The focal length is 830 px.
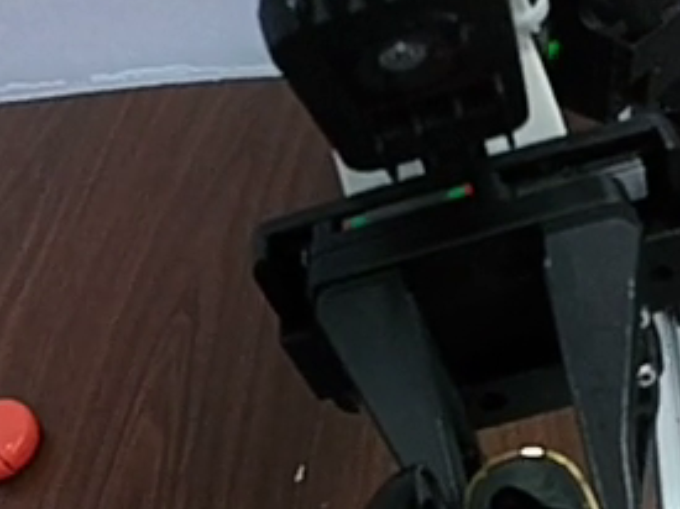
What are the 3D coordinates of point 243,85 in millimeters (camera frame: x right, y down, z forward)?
(-82, -141, 688)

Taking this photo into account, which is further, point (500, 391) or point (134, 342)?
point (134, 342)

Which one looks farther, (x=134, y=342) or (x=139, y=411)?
(x=134, y=342)

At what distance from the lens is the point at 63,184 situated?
0.64 m

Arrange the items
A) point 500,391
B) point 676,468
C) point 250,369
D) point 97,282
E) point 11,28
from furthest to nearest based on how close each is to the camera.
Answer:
1. point 11,28
2. point 97,282
3. point 250,369
4. point 676,468
5. point 500,391

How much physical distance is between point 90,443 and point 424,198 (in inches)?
13.66

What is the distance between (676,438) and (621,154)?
0.27 meters

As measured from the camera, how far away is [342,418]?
0.44 metres

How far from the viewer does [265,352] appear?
0.49 meters

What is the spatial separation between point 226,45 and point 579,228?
0.64 meters

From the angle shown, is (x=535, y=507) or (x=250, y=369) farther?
(x=250, y=369)

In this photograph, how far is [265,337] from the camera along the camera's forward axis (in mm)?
493

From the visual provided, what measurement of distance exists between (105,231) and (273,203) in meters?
0.13

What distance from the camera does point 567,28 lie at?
25.4cm

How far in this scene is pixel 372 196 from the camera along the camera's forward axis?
18.5 centimetres

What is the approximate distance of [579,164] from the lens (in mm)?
175

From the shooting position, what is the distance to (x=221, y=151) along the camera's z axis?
629mm

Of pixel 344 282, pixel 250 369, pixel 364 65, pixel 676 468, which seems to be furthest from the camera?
pixel 250 369

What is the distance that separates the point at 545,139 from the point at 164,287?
39.3 centimetres

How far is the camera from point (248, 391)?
0.47 m

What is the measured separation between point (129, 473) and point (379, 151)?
0.35 meters

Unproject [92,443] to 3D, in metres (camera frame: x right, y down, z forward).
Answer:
(-0.145, 0.106, 0.461)

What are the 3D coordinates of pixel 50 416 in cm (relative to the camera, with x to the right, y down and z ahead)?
(-17.8, 9.4, 48.1)
